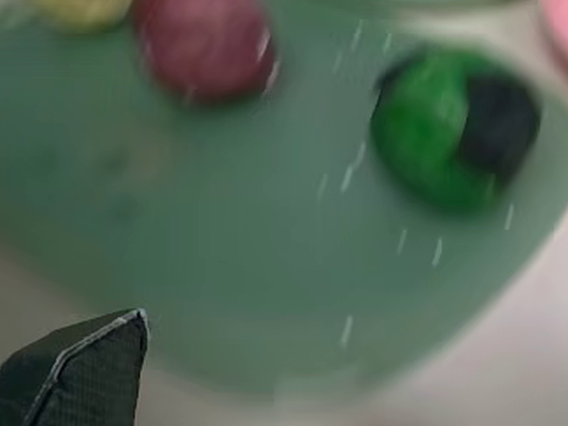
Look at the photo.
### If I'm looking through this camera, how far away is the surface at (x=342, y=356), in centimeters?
~21.8 centimeters.

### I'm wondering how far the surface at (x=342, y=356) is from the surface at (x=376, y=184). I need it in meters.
~0.078 meters.

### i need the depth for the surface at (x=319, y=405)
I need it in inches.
~8.2 inches.

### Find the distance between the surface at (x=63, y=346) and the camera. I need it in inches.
~3.1 inches.

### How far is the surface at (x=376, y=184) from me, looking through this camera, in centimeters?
~26.9 centimeters.

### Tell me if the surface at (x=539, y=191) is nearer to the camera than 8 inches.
No.

